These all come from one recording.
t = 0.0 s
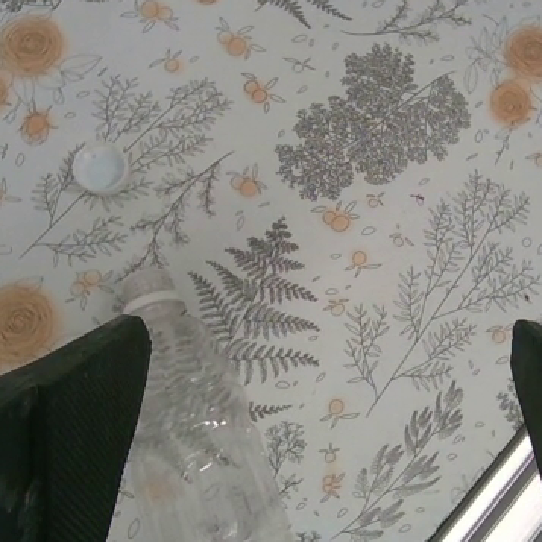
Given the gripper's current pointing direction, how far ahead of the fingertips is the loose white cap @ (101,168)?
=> about 186 millimetres
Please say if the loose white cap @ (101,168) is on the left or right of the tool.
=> left
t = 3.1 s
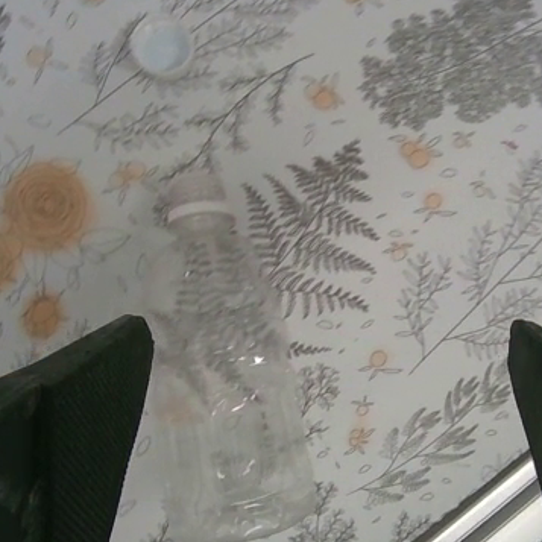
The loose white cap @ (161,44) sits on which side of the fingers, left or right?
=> left
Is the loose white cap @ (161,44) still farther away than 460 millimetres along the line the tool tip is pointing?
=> no
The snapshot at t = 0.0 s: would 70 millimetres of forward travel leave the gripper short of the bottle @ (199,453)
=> no
